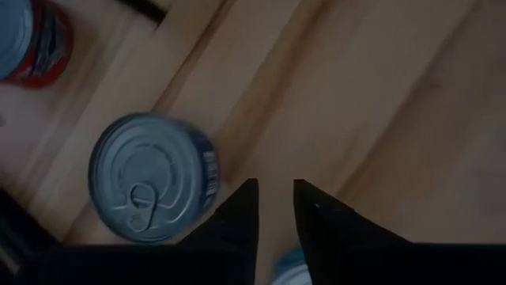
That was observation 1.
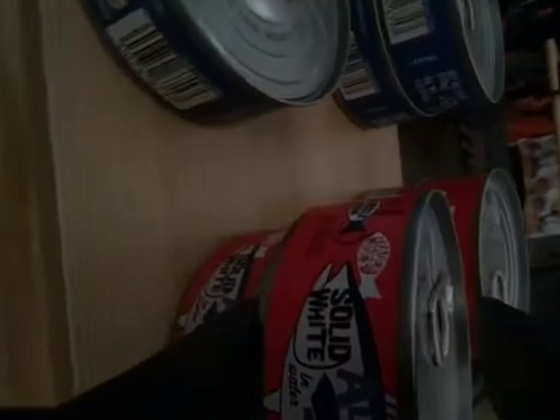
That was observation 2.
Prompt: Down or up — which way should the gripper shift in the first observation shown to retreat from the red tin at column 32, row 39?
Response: Down

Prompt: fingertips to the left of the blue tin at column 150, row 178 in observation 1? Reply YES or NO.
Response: NO

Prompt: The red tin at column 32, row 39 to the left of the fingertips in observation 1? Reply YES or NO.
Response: YES

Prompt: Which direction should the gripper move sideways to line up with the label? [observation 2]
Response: Left

